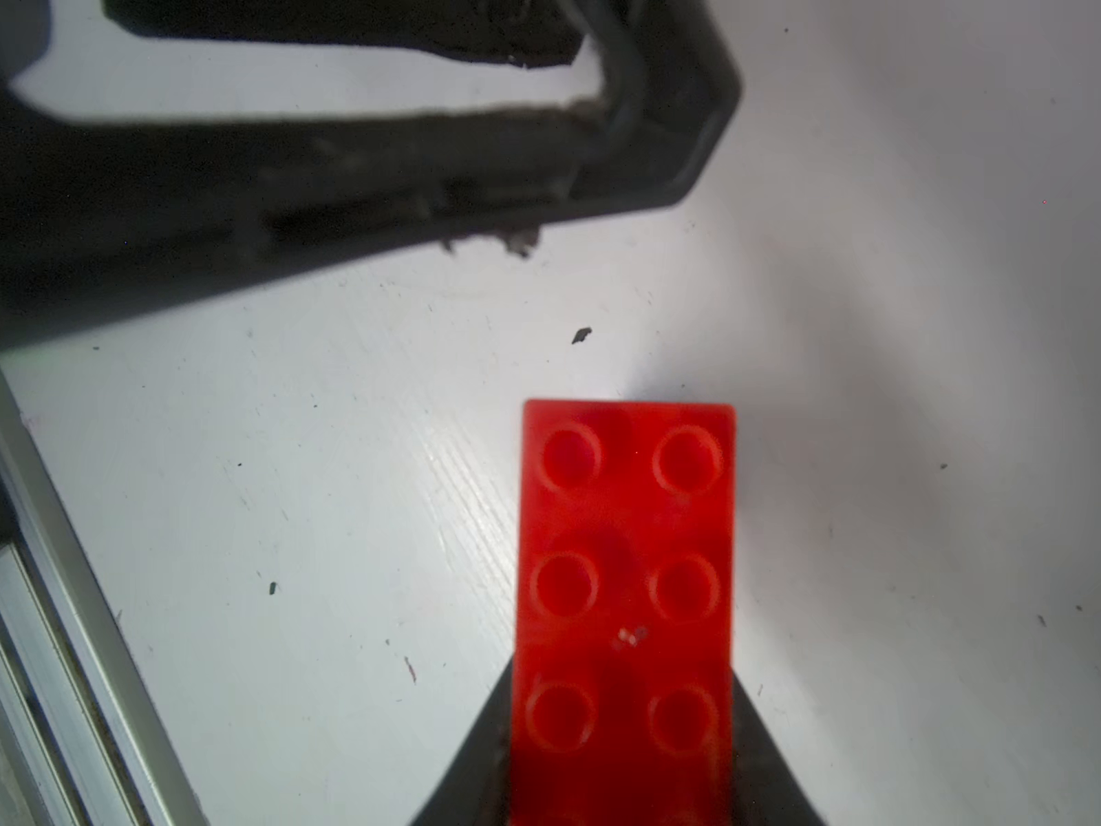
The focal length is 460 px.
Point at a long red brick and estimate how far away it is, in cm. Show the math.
Pixel: (624, 557)
Edges: (516, 612), (731, 614)
Size in pixels = √((731 − 516)² + (614 − 612)²) = 215 px
Actual size ≈ 3.1 cm
Distance from the camera = focal length × actual size ÷ size in pixels = 460 × 3.1 ÷ 215 = 6.6 cm
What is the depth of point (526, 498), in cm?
6.7
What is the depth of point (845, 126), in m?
0.16
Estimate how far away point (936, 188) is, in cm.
15.3
